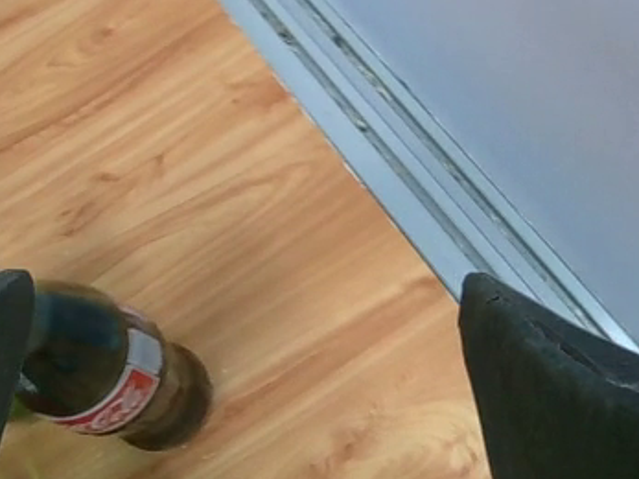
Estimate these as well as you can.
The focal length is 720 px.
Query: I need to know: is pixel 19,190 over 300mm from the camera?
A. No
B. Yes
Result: B
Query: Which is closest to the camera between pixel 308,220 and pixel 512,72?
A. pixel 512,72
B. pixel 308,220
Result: A
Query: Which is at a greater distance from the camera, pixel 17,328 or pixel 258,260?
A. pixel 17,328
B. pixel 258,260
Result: B
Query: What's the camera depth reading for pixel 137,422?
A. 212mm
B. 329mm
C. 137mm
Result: B
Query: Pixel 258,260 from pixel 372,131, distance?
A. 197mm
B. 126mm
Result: B
